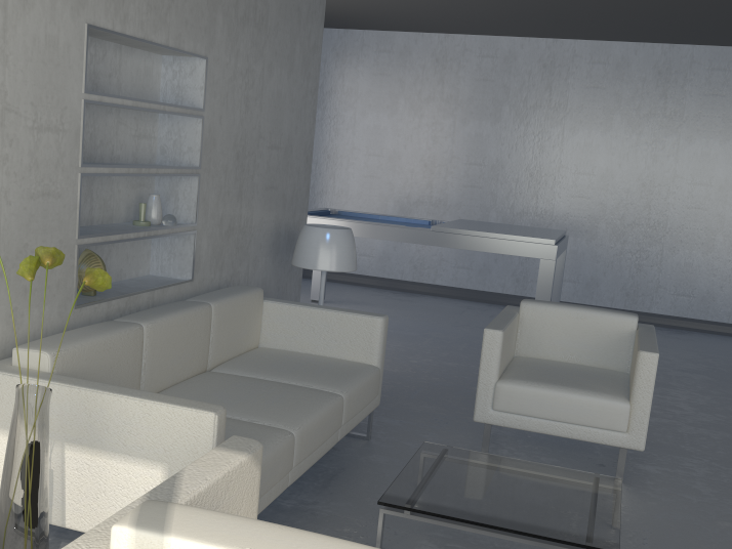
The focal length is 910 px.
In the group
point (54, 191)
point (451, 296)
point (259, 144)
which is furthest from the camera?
point (451, 296)

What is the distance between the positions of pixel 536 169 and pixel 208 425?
662 cm

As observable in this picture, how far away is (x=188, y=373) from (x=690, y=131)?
6064mm

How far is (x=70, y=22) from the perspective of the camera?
2.96 m

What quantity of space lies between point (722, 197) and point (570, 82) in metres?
1.68

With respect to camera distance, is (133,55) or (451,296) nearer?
(133,55)

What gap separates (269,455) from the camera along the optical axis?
9.37 ft

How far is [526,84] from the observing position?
8557 millimetres

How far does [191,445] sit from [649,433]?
3.11 meters

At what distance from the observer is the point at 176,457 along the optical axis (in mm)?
2495

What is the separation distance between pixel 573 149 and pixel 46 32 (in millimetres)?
6365

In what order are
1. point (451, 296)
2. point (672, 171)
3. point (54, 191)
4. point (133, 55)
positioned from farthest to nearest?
point (451, 296) > point (672, 171) > point (133, 55) > point (54, 191)

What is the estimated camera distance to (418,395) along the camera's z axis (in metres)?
5.14

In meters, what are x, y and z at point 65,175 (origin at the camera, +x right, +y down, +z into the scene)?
(-1.02, -0.33, 3.03)

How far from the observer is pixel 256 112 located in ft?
14.9

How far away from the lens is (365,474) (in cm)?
379

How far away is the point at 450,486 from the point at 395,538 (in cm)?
27

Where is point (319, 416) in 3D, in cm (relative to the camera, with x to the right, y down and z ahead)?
(-17, 52, 333)

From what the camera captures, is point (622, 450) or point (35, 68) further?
point (622, 450)

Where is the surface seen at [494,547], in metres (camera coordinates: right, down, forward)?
(0.45, 0.96, 3.20)

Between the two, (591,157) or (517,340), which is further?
(591,157)

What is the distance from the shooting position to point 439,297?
892cm

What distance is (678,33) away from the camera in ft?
24.9
